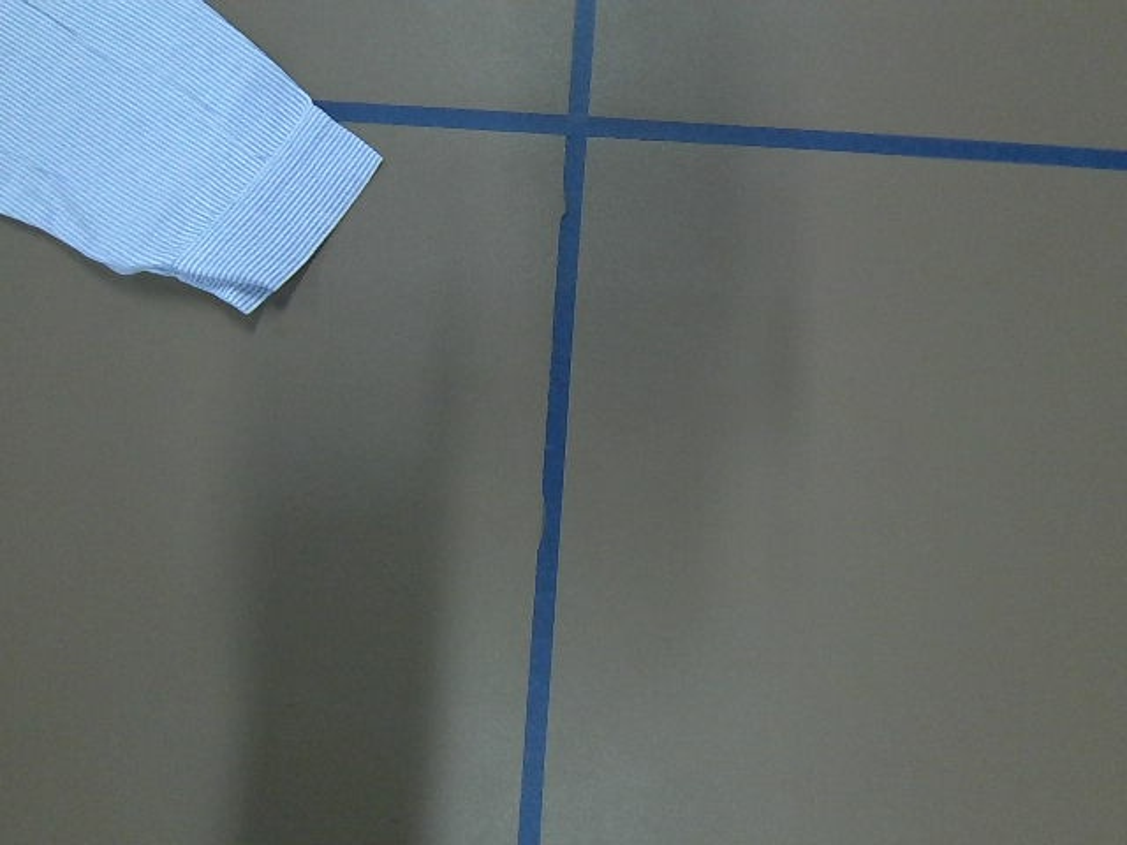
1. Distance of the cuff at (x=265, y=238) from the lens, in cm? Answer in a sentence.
Looking through the camera, the cuff at (x=265, y=238) is about 38.6 cm away.
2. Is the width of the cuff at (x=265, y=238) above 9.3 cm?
No
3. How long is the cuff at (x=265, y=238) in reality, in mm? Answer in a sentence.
Physically, the cuff at (x=265, y=238) is about 100 mm in length.
